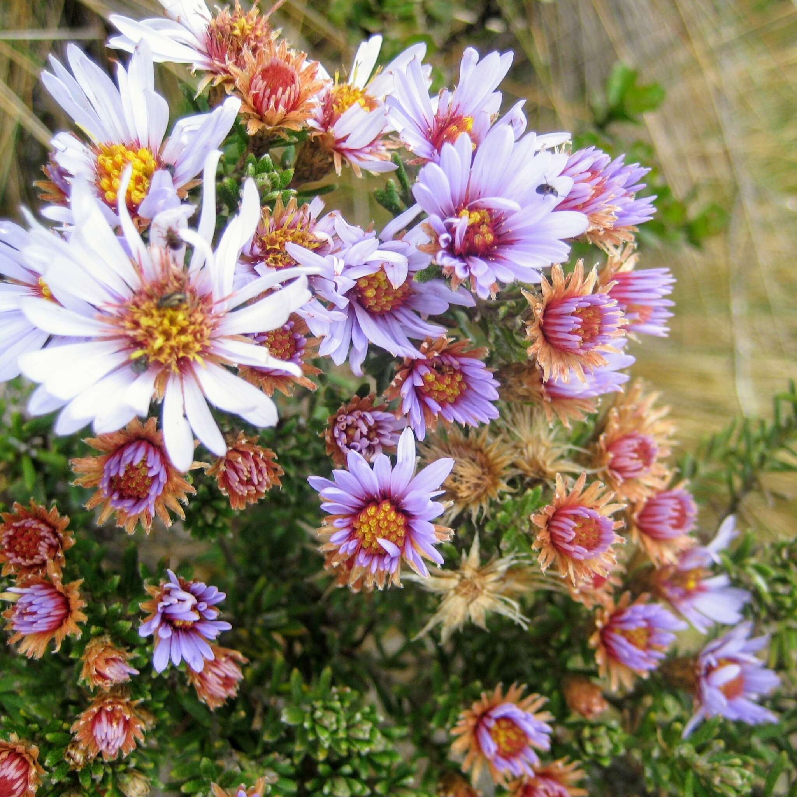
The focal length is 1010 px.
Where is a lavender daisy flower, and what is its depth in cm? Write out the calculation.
Pixel: (378, 295)
Opposite edges: (288, 244), (437, 336)
Apparent size = √((437 − 288)² + (336 − 244)²) = 175 px
Real size ≈ 2.6 cm
Depth = focal length × real size ÷ apparent size = 1010 × 2.6 ÷ 175 = 15.0 cm
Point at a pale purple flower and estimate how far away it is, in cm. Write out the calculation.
Pixel: (127, 136)
Opposite edges: (41, 78), (194, 177)
Apparent size = √((194 − 41)² + (177 − 78)²) = 182 px
Real size ≈ 2.6 cm
Depth = focal length × real size ÷ apparent size = 1010 × 2.6 ÷ 182 = 14.4 cm
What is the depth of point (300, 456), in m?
0.17
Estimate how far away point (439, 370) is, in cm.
15.3
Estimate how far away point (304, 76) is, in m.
0.15
